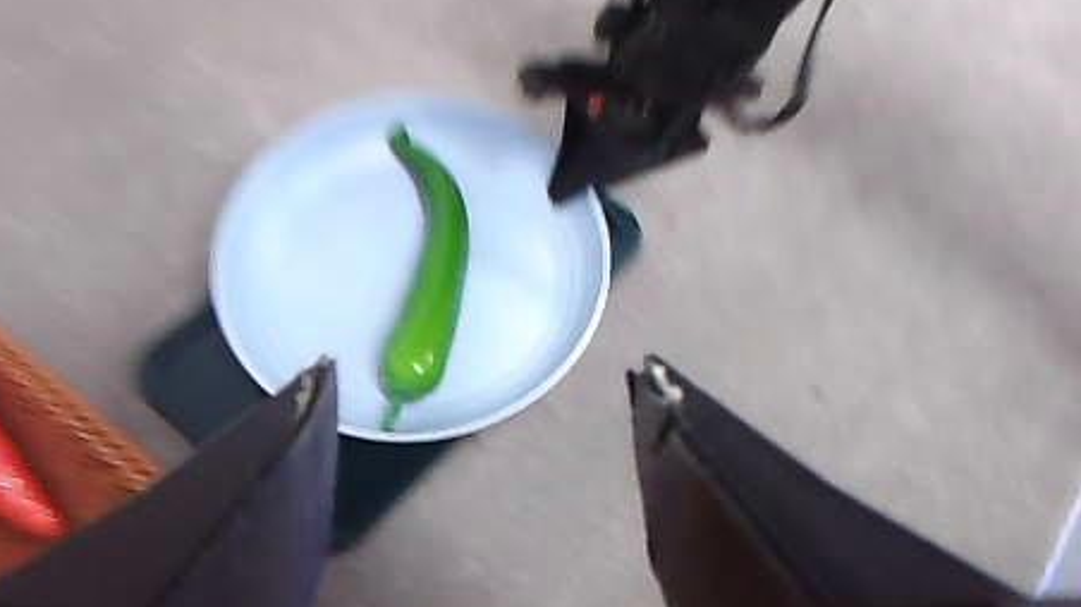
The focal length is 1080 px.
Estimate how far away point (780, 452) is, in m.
0.105
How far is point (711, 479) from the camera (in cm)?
9.9
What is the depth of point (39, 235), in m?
0.654
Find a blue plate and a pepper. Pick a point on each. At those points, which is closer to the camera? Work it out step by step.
Blue plate: at (319, 228), depth ≈ 64.1 cm
Pepper: at (419, 340), depth ≈ 56.0 cm
Compare the depths: 56.0 < 64.1
Answer: pepper
